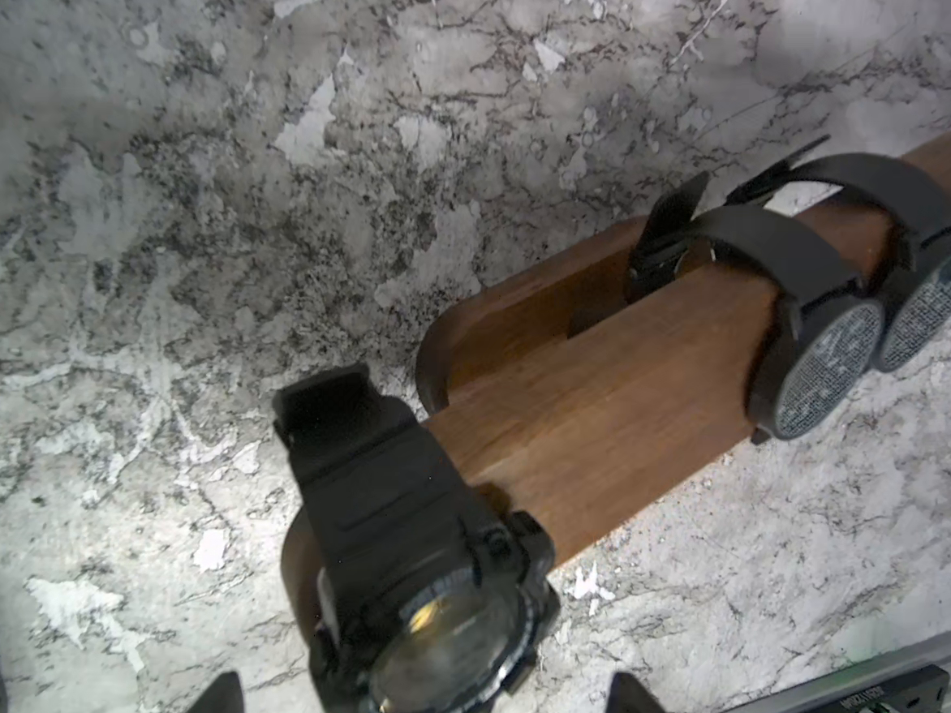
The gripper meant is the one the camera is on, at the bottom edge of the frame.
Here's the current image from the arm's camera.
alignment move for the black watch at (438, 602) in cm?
right by 0.4 and up by 1.5
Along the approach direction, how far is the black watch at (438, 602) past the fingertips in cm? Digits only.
0.6
